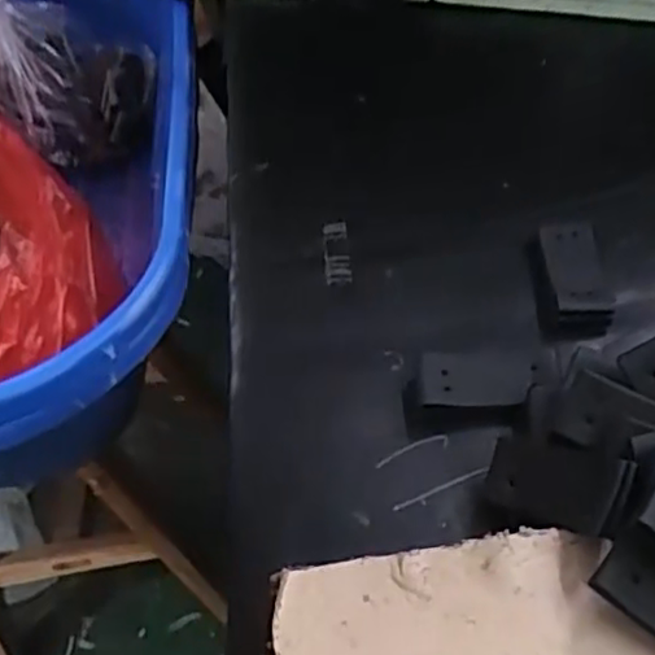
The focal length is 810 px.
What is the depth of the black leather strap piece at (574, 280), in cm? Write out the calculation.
Edge pixels: (574, 222), (574, 337)
Actual size ≈ 5.5 cm
Size in pixels = 337 - 222 = 115 px
Depth = focal length · actual size / size in pixels = 810 · 5.5 / 115 = 38.7 cm
